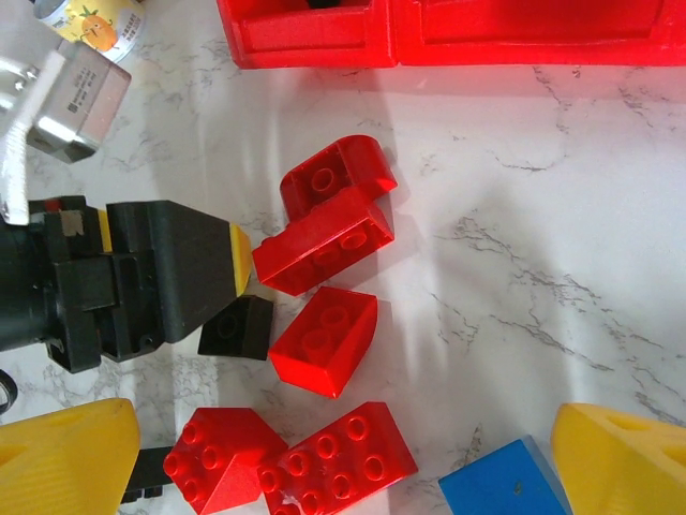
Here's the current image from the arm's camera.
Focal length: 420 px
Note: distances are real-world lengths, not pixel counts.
[INFO] distance the spot at pixel 210,102 to the spot at pixel 360,328: 23.0 centimetres
[INFO] estimated depth of the spot at pixel 462,371: 17.9 centimetres
[INFO] depth gap the spot at pixel 300,294 vs the spot at pixel 455,285: 3.8 centimetres
[INFO] camera range to the spot at pixel 210,102: 32.3 centimetres
[INFO] depth to the spot at pixel 360,328: 19.0 centimetres
[INFO] the spot at pixel 170,388 / the spot at pixel 462,371 distance: 17.5 centimetres
[INFO] the spot at pixel 170,388 observed depth: 25.4 centimetres
[INFO] the spot at pixel 10,232 camera distance: 15.5 centimetres
